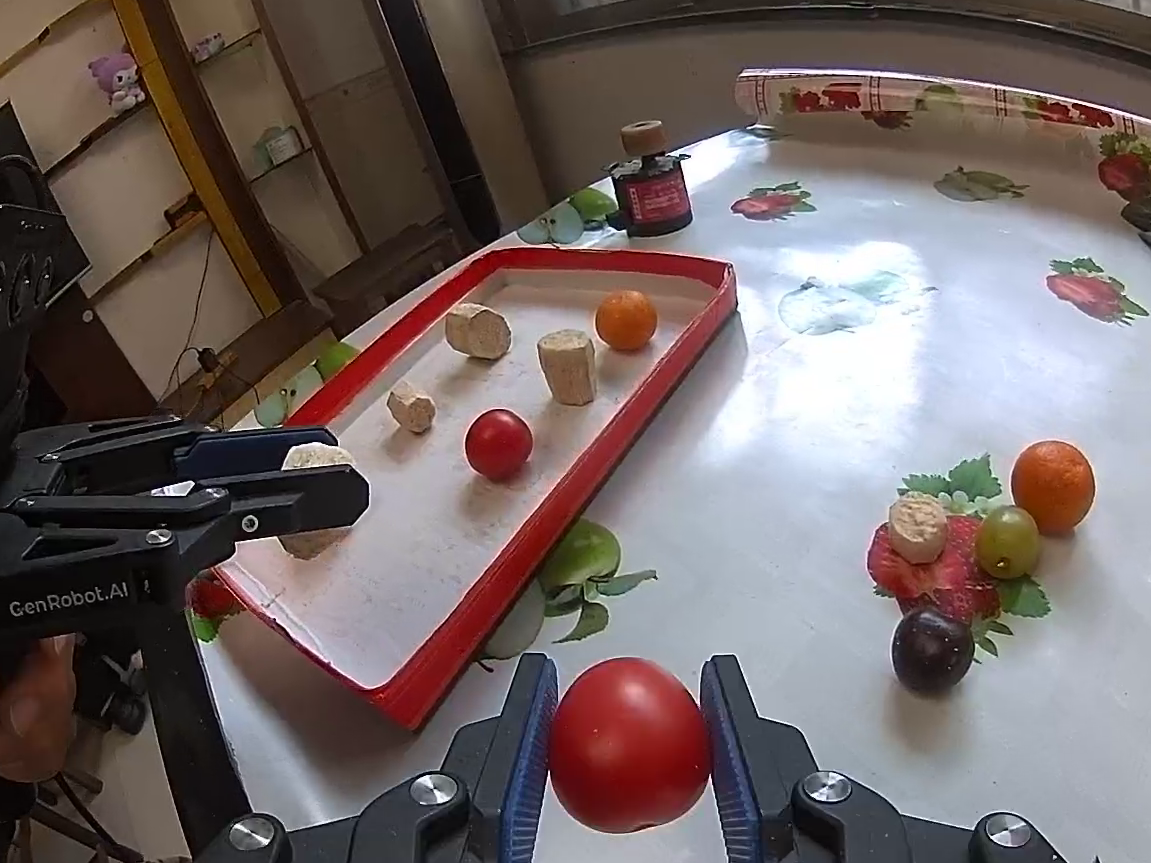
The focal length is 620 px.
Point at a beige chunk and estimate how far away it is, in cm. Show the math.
Location: (566, 355)
Opposite edges: (564, 329), (572, 405)
Size in the image = √((572 - 564)² + (405 - 329)²) = 76 px
Actual size ≈ 4.0 cm
Distance from the camera = focal length × actual size / size in the image = 620 × 4.0 / 76 = 32.6 cm
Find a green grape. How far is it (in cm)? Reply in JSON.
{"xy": [1010, 540], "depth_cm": 18.8}
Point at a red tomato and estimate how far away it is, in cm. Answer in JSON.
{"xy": [627, 757], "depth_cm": 9.7}
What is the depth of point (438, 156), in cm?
171.0
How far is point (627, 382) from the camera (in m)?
0.327
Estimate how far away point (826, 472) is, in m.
0.255
